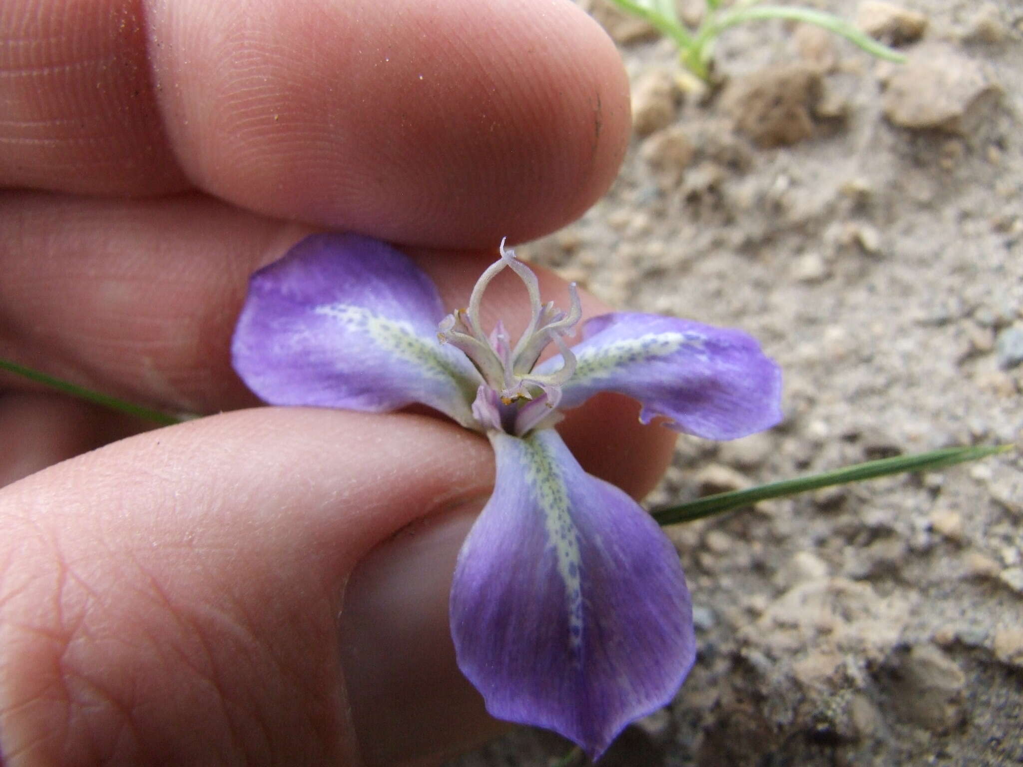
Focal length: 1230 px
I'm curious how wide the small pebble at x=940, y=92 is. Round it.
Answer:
1 cm
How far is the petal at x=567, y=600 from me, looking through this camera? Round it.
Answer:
8 cm
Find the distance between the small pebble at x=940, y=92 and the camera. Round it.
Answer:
11 cm
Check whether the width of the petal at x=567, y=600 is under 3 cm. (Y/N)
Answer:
Y
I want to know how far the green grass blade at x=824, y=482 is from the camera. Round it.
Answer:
9 cm
